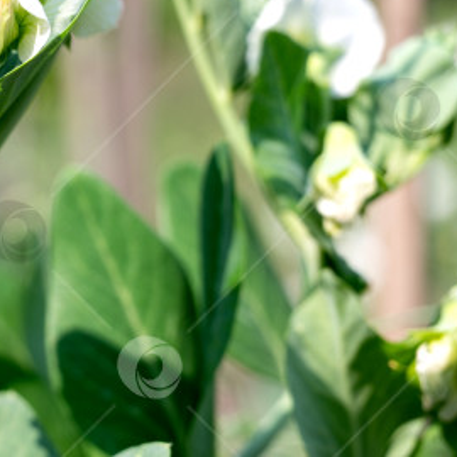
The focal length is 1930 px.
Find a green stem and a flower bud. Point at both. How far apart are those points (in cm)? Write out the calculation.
Green stem: pixel (215, 83), depth ≈ 35.8 cm
Flower bud: pixel (342, 178), depth ≈ 31.8 cm
Offset across the image ≈ 2.1 cm
Depth offset = 35.8 - 31.8 = 4.0 cm
Straight-line distance = √(offset across the image² + depth offset²) = √(2.1² + 4.0²) = 4.5 cm
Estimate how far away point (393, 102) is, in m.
0.344
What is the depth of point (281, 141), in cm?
33.0
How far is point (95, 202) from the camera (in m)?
0.343
